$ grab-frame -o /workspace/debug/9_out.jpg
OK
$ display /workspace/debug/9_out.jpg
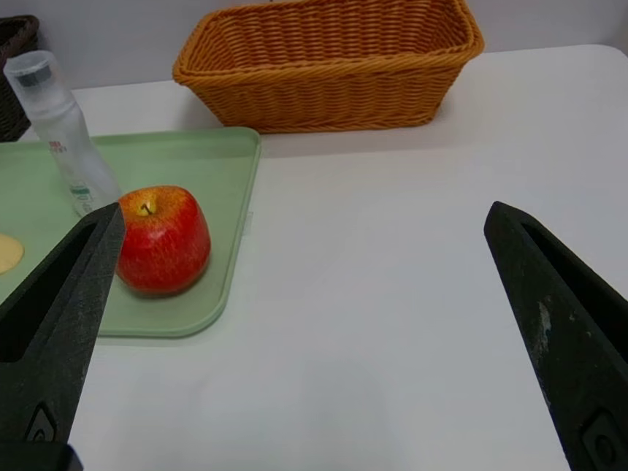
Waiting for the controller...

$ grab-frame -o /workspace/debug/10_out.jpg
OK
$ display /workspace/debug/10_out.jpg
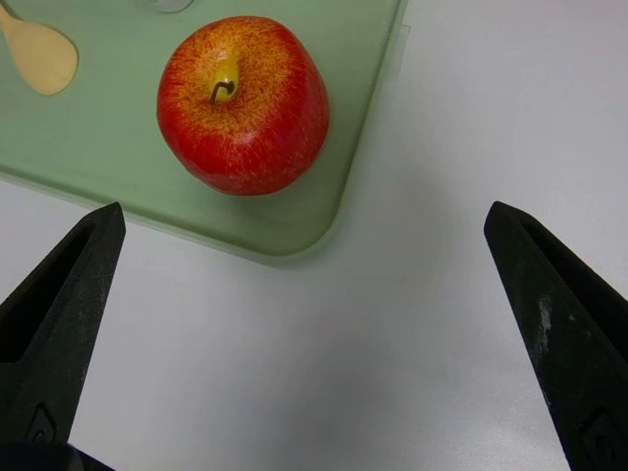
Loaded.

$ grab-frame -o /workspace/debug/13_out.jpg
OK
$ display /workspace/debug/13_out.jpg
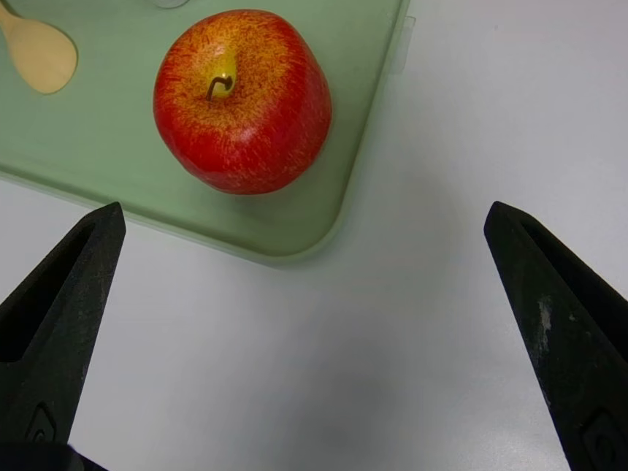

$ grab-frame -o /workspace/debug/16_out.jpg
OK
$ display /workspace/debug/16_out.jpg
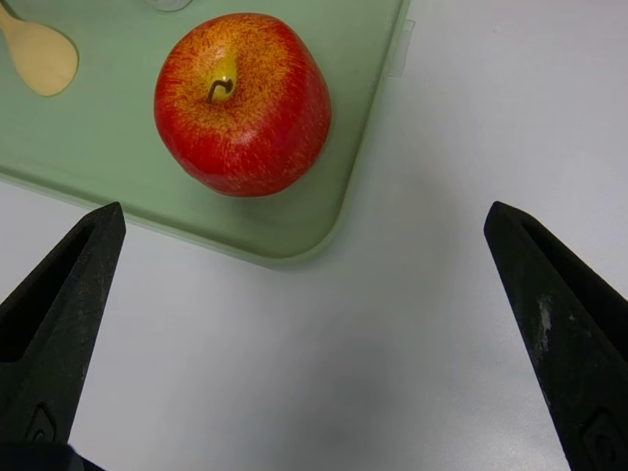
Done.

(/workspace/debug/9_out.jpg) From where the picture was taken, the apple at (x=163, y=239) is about 307 millimetres away.
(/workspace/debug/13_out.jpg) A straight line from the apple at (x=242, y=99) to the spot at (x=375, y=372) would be 140 millimetres long.
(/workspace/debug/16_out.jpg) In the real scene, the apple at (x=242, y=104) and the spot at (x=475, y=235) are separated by 123 millimetres, point to point.
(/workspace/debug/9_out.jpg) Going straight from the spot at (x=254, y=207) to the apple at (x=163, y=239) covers 130 millimetres.
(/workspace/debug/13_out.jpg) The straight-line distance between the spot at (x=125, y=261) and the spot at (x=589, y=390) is 247 millimetres.
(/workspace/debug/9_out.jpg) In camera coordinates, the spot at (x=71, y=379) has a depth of 83 millimetres.
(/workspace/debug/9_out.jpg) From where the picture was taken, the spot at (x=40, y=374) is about 70 millimetres away.
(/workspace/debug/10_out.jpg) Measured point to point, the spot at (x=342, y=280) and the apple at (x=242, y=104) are 103 millimetres apart.
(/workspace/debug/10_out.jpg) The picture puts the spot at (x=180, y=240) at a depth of 270 millimetres.
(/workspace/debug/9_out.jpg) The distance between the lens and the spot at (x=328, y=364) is 307 millimetres.
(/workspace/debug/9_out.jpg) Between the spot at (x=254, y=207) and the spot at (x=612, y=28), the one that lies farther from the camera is the spot at (x=612, y=28).
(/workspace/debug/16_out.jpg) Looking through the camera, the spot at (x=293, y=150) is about 200 millimetres away.
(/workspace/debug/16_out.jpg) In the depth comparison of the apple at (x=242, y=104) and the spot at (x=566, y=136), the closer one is the apple at (x=242, y=104).
